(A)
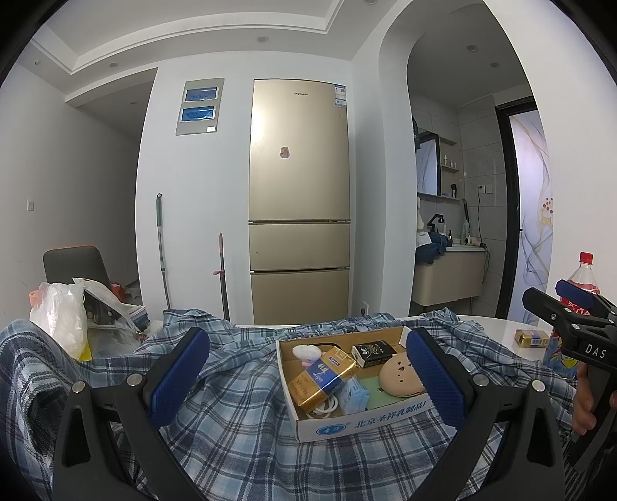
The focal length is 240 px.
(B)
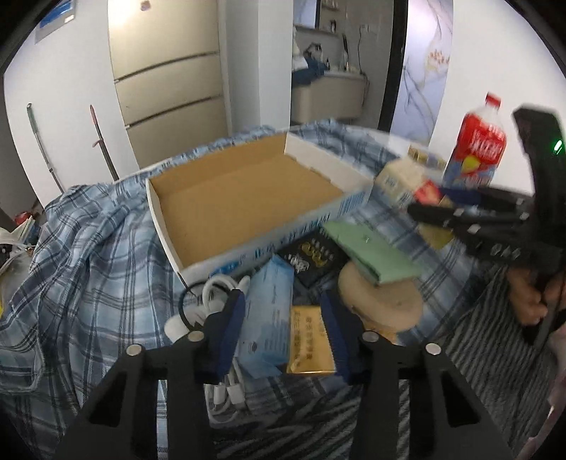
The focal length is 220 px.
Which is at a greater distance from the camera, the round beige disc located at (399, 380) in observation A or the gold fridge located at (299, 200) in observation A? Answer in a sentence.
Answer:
The gold fridge is the more distant one.
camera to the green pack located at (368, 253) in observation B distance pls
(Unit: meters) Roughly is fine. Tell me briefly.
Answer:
Looks like 0.2 m.
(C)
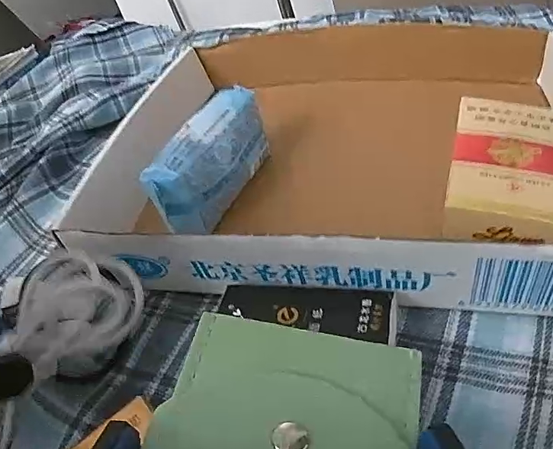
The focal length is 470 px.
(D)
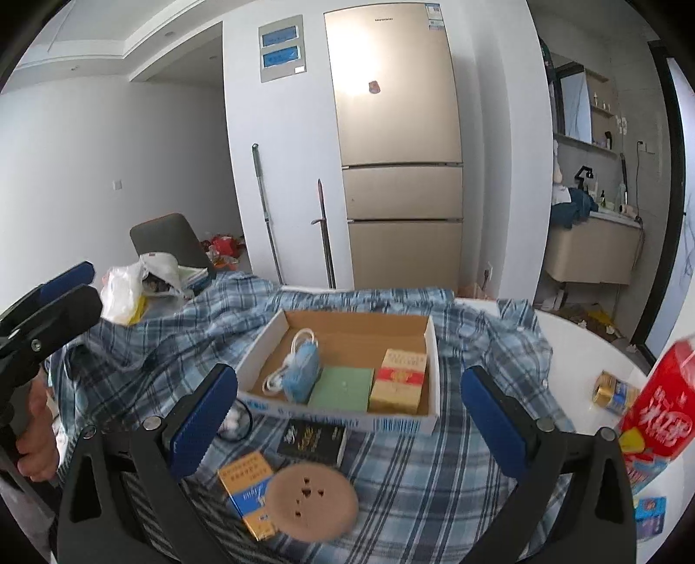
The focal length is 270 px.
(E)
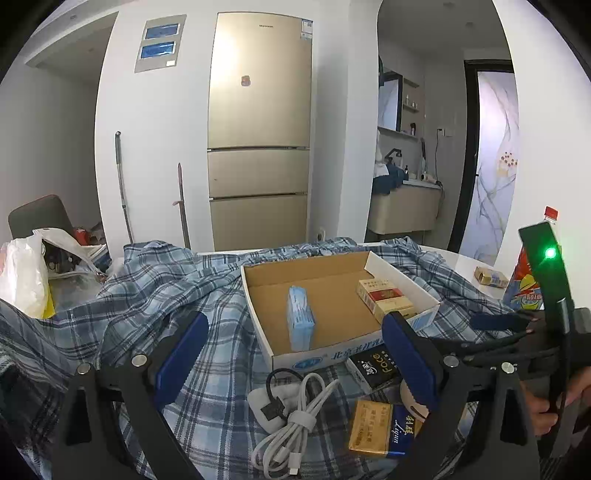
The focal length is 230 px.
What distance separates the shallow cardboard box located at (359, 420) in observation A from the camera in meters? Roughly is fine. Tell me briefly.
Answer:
0.2 m from the camera.
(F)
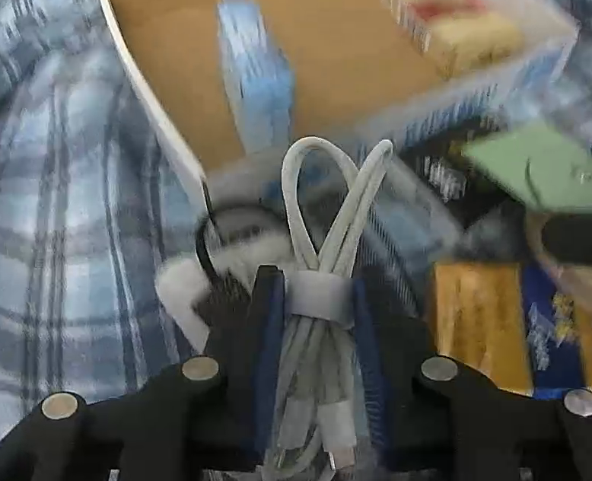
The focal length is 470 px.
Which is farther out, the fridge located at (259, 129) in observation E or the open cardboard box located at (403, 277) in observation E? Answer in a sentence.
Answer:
The fridge, it's more distant.
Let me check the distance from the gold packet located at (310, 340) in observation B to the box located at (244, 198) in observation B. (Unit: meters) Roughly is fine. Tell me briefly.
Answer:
Somewhere around 0.2 m.
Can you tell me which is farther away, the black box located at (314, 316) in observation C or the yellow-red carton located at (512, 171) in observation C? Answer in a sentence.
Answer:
The yellow-red carton is farther.
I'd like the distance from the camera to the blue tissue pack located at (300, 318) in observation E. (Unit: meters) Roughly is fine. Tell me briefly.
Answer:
About 0.2 m.
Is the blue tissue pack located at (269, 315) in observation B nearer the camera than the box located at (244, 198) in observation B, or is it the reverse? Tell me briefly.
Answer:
The blue tissue pack, by the look of it.
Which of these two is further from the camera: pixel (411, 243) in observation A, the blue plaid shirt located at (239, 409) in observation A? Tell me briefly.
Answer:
Probably pixel (411, 243) in observation A.
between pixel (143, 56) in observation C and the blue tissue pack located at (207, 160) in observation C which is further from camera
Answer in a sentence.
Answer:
The farther one is pixel (143, 56) in observation C.
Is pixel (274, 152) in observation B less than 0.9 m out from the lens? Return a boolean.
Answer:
True
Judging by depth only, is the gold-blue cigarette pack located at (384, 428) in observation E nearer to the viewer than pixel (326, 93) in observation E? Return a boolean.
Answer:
True
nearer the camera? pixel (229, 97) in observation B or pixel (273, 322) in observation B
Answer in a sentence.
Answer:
Pixel (273, 322) in observation B is closest.
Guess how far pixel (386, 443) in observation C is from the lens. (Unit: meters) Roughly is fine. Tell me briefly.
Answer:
Estimated at 0.1 m.
